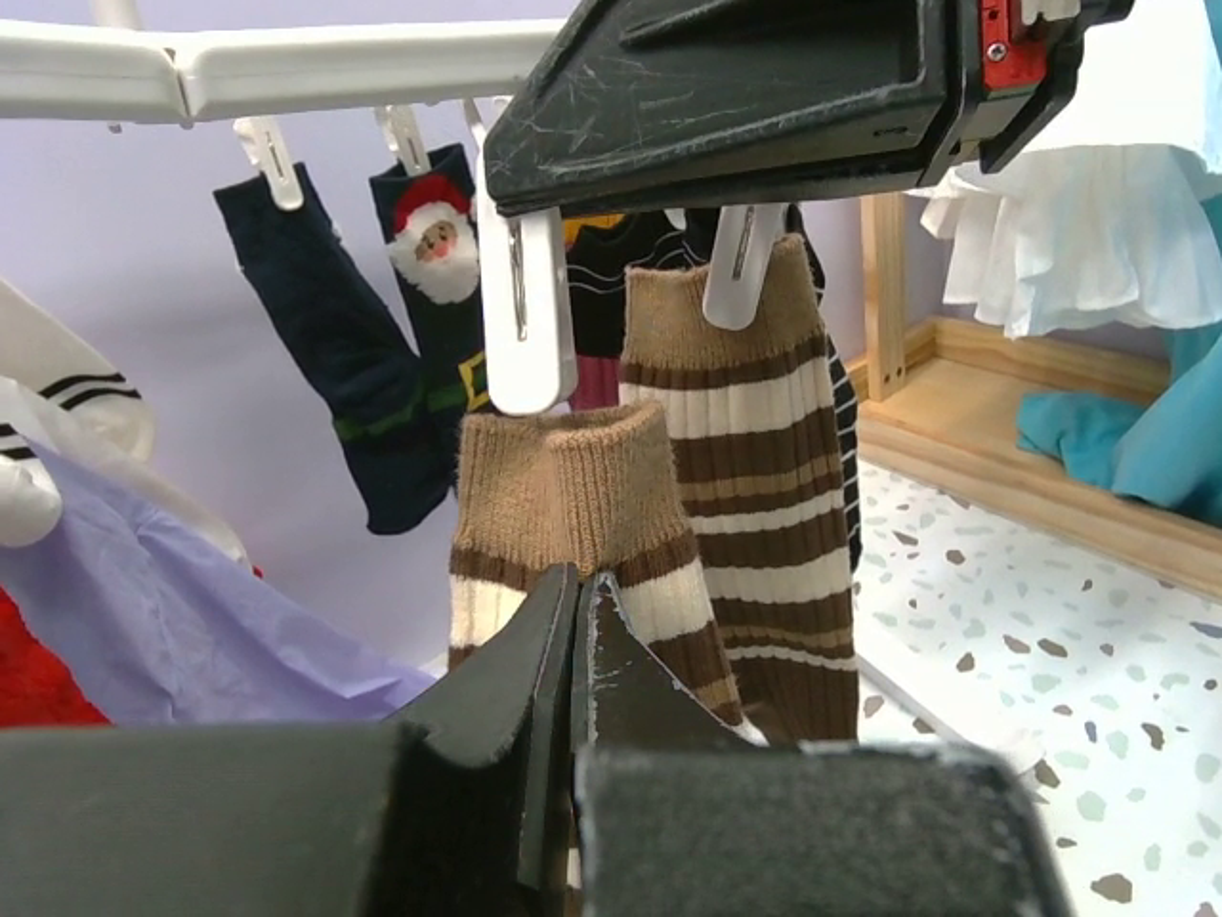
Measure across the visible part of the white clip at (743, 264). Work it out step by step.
True span ~ 1.6 cm
Opposite edges: (710, 257), (766, 269)
Span in pixels = sqrt((766 - 710)**2 + (269 - 257)**2) = 57 px
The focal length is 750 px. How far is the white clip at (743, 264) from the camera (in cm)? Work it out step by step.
Depth = focal length * true span / span in pixels = 750 * 1.6 / 57 = 21.1 cm
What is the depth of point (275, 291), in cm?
42.0
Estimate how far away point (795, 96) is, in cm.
12.4
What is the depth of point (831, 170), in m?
0.147
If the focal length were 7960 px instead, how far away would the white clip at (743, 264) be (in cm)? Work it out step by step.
Depth = focal length * true span / span in pixels = 7960 * 1.6 / 57 = 223.4 cm
